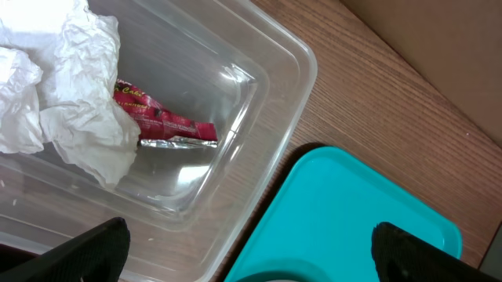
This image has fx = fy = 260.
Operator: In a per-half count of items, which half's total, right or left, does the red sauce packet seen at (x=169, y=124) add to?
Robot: left
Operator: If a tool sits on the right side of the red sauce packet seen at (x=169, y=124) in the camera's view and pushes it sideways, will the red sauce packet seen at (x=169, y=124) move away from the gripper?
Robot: yes
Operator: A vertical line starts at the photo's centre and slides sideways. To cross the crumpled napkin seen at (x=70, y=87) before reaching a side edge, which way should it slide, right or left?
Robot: left
